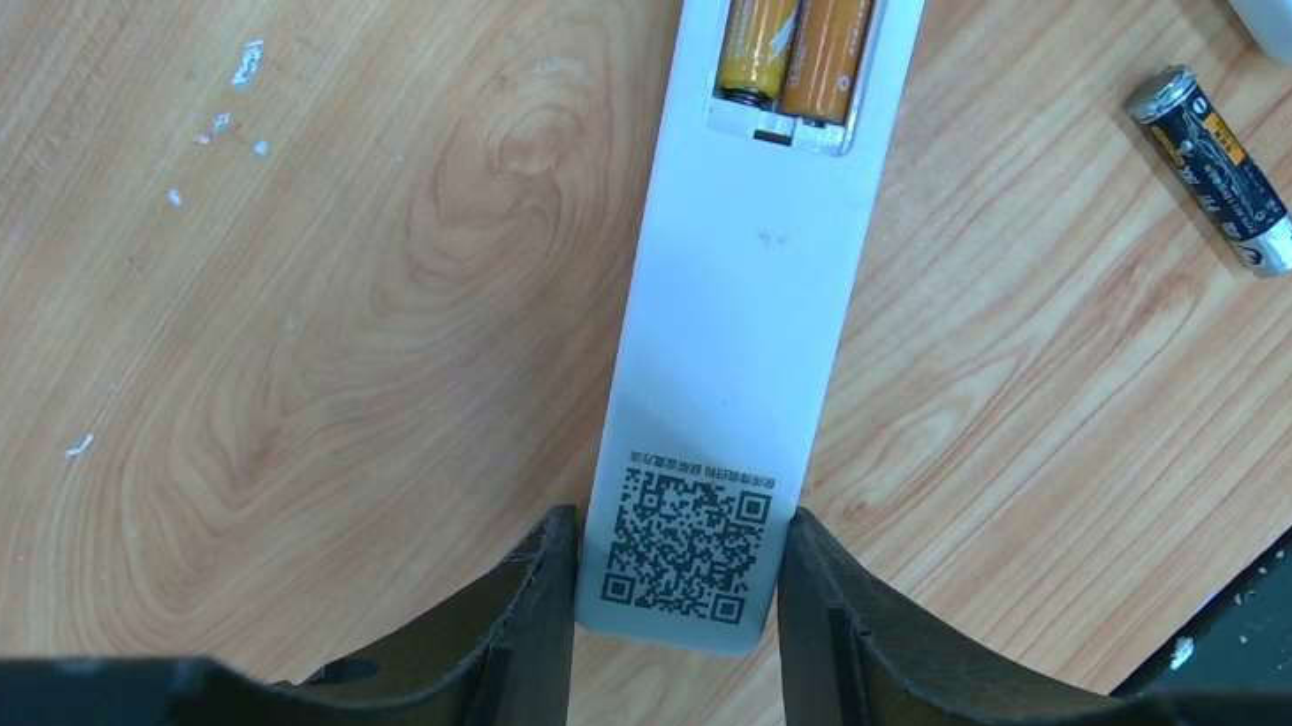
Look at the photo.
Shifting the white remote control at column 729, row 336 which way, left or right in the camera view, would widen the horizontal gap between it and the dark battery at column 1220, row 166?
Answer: left
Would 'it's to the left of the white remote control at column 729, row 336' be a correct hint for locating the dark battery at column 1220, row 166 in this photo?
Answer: no
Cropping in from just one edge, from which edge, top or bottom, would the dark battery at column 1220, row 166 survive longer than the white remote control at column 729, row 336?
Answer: bottom
